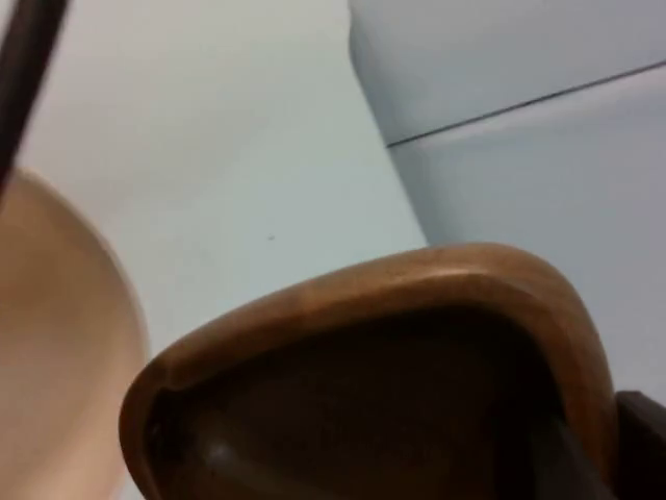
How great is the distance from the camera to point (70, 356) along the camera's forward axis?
374 mm

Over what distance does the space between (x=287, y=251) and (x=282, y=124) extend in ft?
0.337

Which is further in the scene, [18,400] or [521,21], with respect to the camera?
[521,21]

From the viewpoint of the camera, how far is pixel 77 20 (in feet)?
1.311

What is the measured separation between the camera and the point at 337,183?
54.3cm

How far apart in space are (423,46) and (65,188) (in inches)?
12.69

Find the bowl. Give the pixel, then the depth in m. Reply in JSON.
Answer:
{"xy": [51, 344], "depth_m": 0.367}

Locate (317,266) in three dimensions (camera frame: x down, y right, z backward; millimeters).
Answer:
(-2, -11, -516)

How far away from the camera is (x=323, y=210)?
527 mm

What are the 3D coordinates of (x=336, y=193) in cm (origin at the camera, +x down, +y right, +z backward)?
(-6.4, 0.4, -54.1)

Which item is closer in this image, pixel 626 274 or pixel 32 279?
pixel 32 279

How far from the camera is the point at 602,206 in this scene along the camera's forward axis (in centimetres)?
51.3

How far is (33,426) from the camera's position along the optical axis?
35.6 cm

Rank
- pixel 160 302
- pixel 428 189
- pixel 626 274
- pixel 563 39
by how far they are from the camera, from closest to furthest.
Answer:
pixel 160 302 < pixel 563 39 < pixel 626 274 < pixel 428 189

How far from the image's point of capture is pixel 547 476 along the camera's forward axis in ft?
0.286

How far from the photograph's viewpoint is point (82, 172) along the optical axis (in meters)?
0.391

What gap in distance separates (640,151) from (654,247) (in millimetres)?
79

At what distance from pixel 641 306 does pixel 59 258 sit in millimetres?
448
